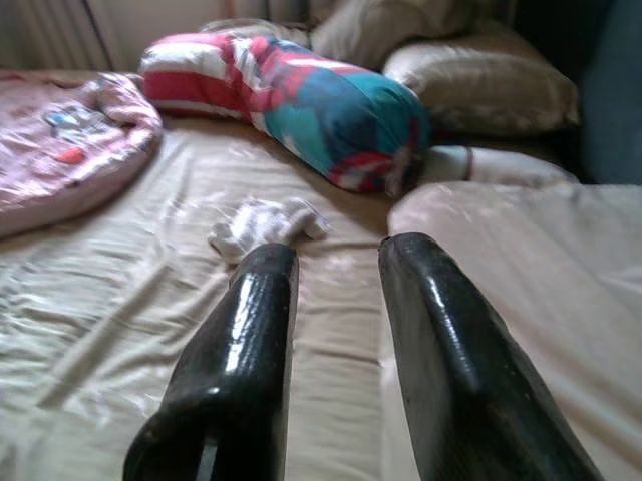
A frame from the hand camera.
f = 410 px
<question>Say how much deeper pixel column 292, row 97 sits than pixel column 10, row 394. [cm] A rough figure will do. Just the number.</question>
<answer>31</answer>
<question>From the camera, how far is the white cloth at column 265, row 226? [cm] A rough figure will do. Just the number.</question>
<answer>69</answer>
<question>For pixel column 191, row 269 and pixel column 618, row 341, whose distance to the camera is larger?</question>
<answer>pixel column 191, row 269</answer>
